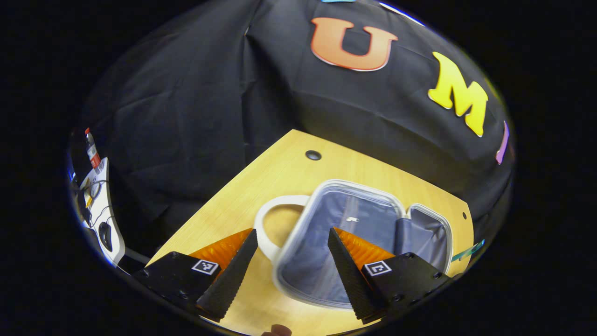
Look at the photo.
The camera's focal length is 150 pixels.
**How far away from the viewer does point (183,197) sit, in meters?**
Looks like 0.574 m.

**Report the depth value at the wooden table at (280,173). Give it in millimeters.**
It's roughly 358 mm from the lens.

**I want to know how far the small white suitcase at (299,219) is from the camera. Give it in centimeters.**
Around 21.3 cm.

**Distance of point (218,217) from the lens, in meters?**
Close to 0.231 m.

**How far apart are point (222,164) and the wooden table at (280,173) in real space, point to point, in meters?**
0.358 m

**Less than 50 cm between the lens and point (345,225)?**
Yes

